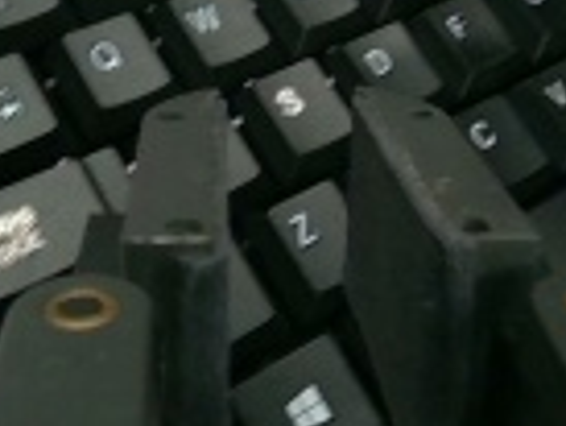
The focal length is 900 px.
Depth of the spot at pixel column 489, row 188 from the viewer?
The camera is 8.3 cm from the spot at pixel column 489, row 188.
What's the range from the camera to the spot at pixel column 179, row 316?
I'd say 7.6 cm.
Could you work out the distance between the spot at pixel column 171, row 146 and the spot at pixel column 559, row 26?
10.3 cm or so.
Depth reading at the spot at pixel column 398, row 76?
The spot at pixel column 398, row 76 sits about 15.0 cm away.
How far is the spot at pixel column 171, row 146 from where the picture was taken?
8.9 cm from the camera.
Report the point-to-point distance between the spot at pixel column 47, row 134 and the spot at pixel column 221, row 159.
Roughly 5.0 cm.
